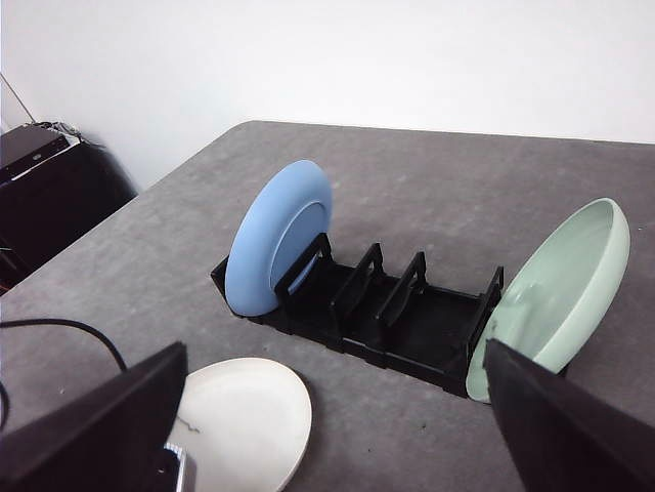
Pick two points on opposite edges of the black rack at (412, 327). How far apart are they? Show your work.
Actual size ≈ 22.7 cm
Edge pixels: (292, 265), (481, 331)
Apparent size = √((481 − 292)² + (331 − 265)²) = 200 px
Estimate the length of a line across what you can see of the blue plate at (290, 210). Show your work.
Actual size ≈ 18.5 cm
Edge pixels: (230, 306), (321, 170)
Apparent size = √((321 − 230)² + (306 − 170)²) = 164 px
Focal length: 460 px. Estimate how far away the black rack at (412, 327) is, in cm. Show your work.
Distance = focal length × actual size ÷ apparent size = 460 × 22.7 ÷ 200 = 52.2 cm
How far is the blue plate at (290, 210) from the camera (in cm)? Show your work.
Distance = focal length × actual size ÷ apparent size = 460 × 18.5 ÷ 164 = 51.9 cm
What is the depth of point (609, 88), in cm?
65.5
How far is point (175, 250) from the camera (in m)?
0.783
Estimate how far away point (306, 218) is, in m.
0.530
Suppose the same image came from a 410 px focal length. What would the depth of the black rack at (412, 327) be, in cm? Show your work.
Distance = focal length × actual size ÷ apparent size = 410 × 22.7 ÷ 200 = 46.5 cm
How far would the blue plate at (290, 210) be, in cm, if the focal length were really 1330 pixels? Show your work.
Distance = focal length × actual size ÷ apparent size = 1330 × 18.5 ÷ 164 = 150.0 cm
